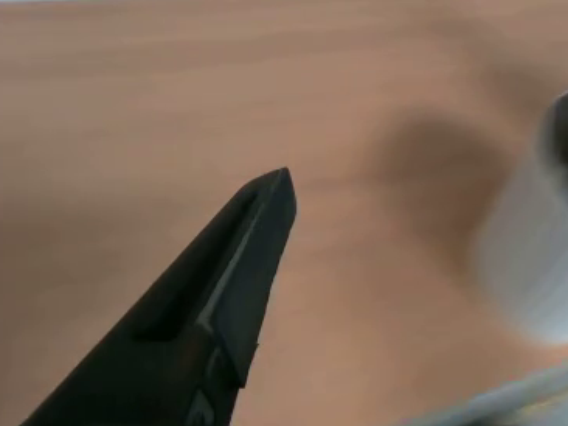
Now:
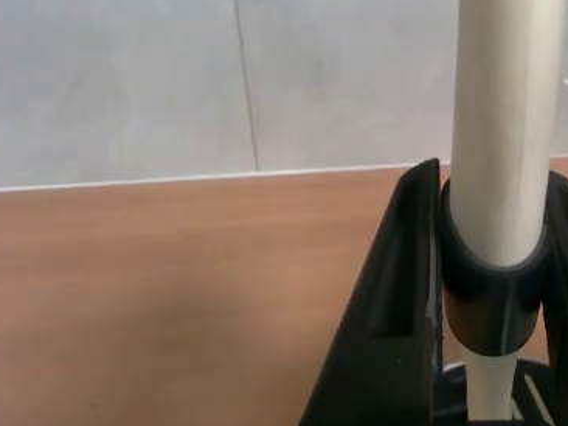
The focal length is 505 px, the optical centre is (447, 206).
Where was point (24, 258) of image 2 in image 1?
[134, 66]
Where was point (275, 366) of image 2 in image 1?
[377, 138]
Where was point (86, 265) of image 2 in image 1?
[191, 69]
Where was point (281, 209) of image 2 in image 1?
[337, 16]
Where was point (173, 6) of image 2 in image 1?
out of view
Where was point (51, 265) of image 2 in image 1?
[162, 70]
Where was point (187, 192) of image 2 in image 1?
[248, 3]
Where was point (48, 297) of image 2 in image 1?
[174, 96]
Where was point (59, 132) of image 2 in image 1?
out of view
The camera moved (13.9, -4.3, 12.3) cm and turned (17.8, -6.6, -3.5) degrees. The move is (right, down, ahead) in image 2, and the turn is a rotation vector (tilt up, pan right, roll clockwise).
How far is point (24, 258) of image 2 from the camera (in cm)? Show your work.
In image 1: (134, 66)
Lens distortion: too large to triangulate
Depth ≈ 48.2 cm
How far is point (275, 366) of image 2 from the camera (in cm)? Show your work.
In image 1: (377, 138)
Lens distortion: small
Without the rotation = (377, 138) rotated by (-17.8, 6.6, 3.5) degrees = (435, 294)
Shift in x = 435 - 275 = 160 px
Pixels from centre = 435 - 447 = -12 px
Depth = (focal length · move right - pixels from centre · move ahead) / shift = (505 · 13.9 - (-12) · 12.3) / 160 = (7019.5 - (-147.6)) / 160 = 7167.1 / 160 = 44.8 cm
